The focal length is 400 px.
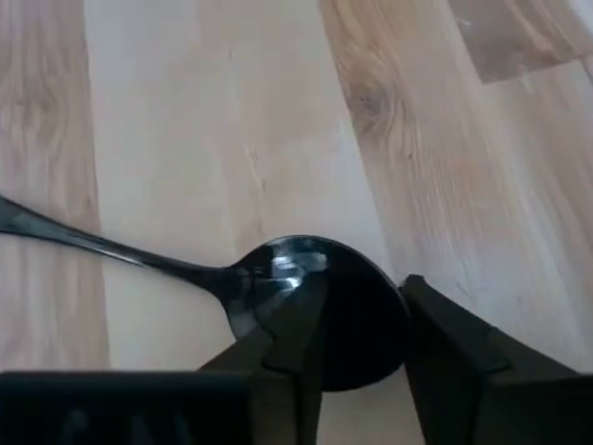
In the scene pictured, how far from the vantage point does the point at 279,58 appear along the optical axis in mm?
125

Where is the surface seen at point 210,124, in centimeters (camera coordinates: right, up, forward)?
(-2.6, 3.0, 12.3)

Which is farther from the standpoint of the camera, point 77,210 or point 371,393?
point 77,210

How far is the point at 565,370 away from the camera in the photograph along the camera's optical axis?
5.8 centimetres

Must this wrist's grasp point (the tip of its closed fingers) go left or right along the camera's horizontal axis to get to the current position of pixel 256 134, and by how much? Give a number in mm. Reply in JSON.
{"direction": "left", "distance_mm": 30}

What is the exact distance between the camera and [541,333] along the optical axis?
9.8 centimetres

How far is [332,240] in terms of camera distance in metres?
0.10

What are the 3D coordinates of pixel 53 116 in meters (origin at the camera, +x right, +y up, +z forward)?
(-0.075, 0.033, 0.129)

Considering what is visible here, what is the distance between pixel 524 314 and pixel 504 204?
0.098 feet

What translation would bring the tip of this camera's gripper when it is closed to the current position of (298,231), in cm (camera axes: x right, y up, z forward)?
(-1.7, 1.6, 0.4)

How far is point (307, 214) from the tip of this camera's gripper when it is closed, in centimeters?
2.7

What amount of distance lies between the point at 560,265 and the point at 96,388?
4.30 inches

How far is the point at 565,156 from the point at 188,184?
10.8cm

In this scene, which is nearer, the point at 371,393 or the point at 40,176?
the point at 371,393

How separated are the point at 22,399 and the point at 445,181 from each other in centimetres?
10.3

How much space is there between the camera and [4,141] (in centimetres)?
12.9

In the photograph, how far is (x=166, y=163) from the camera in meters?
0.12

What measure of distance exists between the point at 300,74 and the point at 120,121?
5.7cm

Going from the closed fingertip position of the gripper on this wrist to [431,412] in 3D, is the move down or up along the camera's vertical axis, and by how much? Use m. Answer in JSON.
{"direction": "down", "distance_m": 0.019}

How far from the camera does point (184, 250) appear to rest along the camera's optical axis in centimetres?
11.4

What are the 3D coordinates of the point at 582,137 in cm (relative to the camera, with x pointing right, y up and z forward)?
(8.1, 2.4, 10.8)

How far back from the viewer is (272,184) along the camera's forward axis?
11.6 cm

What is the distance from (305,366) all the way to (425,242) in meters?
0.06

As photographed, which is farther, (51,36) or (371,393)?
(51,36)

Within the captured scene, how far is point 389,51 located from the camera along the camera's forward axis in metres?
0.12
